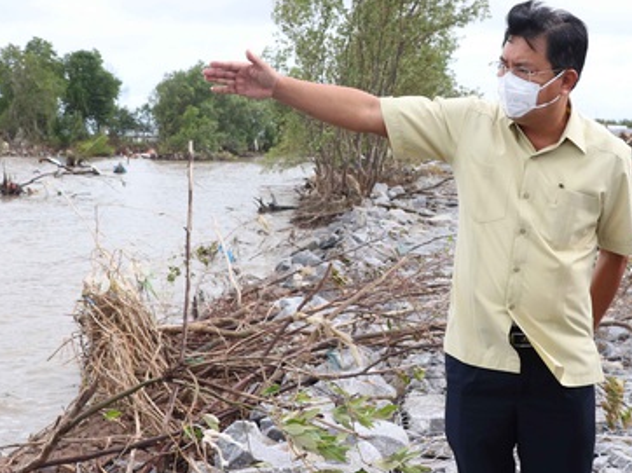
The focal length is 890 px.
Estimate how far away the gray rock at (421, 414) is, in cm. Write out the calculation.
Opposite edges: (424, 393), (424, 435)
Actual size ≈ 19.9 cm
Apparent size = 435 - 393 = 42 px
Distance from the camera = focal length · actual size / apparent size = 890 · 19.9 / 42 = 421.7 cm
